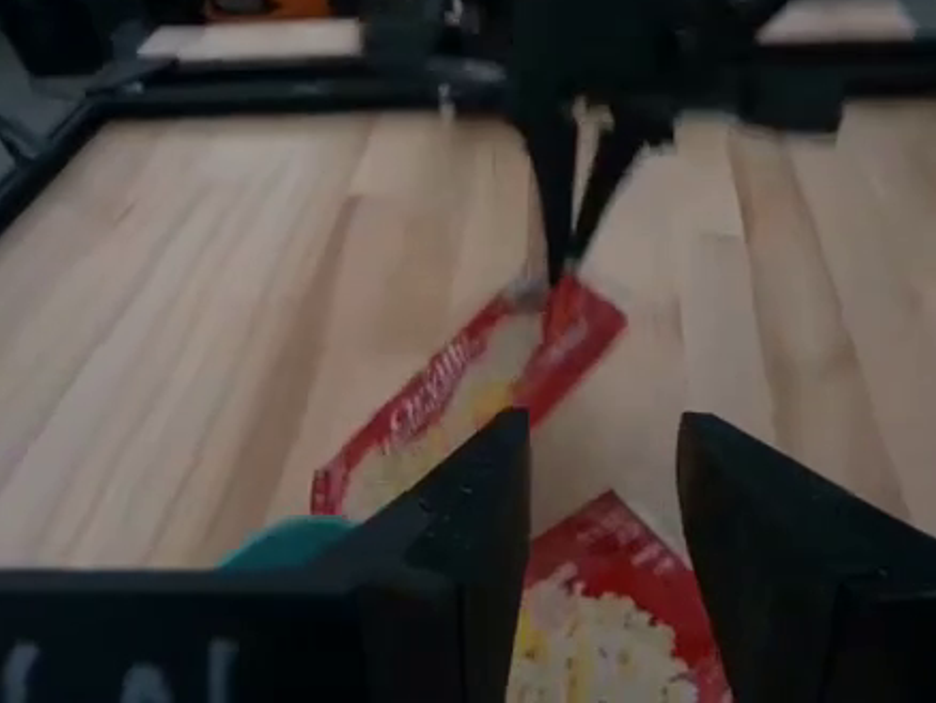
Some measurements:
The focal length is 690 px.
How far must I push the gripper forward so the fingertips line up with the bag @ x=590, y=618?
A) 0.02 m
B) 0.06 m
C) 0.03 m
D) 0.04 m
B
Gripper pointing at the bag @ x=590, y=618 with under 0.04 m of offset from its axis?
A) Yes
B) No
B
